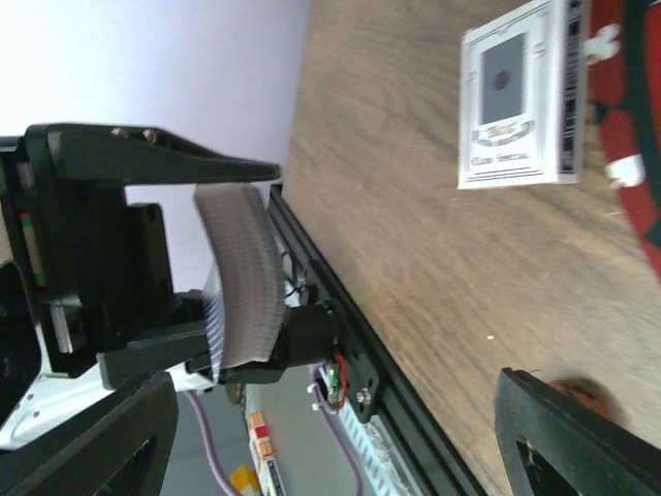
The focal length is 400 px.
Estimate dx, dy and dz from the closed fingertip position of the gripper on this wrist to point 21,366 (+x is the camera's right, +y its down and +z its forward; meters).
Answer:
(-0.103, 0.005, 0.037)

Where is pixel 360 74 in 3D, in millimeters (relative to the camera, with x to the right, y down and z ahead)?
(31, -165, 384)

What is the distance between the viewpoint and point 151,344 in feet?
0.542

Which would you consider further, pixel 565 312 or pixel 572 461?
pixel 565 312

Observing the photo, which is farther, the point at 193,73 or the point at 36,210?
the point at 193,73

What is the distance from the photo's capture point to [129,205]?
18.8 cm

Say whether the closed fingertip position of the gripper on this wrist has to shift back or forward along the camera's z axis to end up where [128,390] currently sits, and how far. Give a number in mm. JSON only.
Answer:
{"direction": "back", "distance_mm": 17}

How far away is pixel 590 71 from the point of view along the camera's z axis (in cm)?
18.6

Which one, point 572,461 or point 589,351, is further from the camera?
point 589,351

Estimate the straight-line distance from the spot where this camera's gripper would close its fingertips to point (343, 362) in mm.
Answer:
328

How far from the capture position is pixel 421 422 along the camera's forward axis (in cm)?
31.4

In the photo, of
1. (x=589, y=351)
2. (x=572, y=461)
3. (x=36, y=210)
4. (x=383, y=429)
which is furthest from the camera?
(x=383, y=429)

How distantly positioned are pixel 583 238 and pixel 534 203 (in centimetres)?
3.3

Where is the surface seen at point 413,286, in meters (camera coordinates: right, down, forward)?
(0.068, 0.031, 0.322)

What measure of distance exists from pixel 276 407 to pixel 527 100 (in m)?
0.620

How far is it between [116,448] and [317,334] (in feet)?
1.137

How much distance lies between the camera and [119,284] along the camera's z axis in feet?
0.583

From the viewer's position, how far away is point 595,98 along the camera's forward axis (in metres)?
0.184

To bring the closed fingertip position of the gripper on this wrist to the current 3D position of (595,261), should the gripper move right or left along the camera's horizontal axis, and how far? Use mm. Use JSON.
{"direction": "right", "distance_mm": 125}

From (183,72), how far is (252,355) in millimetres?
501

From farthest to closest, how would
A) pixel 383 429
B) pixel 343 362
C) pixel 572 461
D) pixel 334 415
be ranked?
pixel 334 415
pixel 343 362
pixel 383 429
pixel 572 461

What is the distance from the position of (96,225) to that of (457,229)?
21.3 centimetres

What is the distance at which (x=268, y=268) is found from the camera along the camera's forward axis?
13.0 centimetres

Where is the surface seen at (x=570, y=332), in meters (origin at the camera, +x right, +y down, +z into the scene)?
(0.123, 0.043, 0.202)

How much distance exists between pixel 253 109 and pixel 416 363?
43.4cm

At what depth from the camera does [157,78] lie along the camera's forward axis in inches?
20.37

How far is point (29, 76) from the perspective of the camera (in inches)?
18.34
